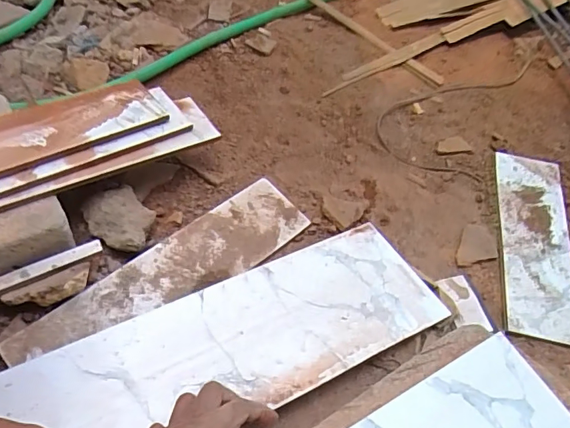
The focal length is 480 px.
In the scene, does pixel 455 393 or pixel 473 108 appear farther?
pixel 473 108

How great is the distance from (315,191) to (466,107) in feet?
1.01

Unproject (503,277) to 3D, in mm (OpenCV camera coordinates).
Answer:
(285, 83, 641)

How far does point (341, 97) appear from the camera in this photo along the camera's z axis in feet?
2.60

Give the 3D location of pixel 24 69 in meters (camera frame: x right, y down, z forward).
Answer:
(-0.415, -0.230, 0.751)

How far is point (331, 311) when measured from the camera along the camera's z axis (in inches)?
21.82

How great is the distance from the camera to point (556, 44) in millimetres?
915

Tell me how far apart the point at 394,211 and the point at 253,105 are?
28.4cm

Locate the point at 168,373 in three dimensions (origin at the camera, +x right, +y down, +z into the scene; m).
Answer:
(-0.121, 0.164, 0.487)

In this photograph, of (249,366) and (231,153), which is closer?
(249,366)

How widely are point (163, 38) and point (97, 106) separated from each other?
0.792 feet

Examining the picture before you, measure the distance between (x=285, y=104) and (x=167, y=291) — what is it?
38.2 centimetres

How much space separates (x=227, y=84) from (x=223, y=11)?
19.9cm

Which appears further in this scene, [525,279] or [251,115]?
[251,115]

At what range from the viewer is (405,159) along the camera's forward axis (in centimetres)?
74.1

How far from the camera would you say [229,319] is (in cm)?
53.2

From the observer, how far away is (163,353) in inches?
19.73

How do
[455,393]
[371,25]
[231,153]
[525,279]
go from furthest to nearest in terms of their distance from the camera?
[371,25] > [231,153] > [525,279] > [455,393]

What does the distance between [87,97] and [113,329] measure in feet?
1.00

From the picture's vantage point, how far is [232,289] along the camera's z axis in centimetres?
56.6

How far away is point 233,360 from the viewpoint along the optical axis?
0.50 metres

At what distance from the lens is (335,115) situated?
2.523 ft

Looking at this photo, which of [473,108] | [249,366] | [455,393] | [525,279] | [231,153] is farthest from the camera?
[473,108]
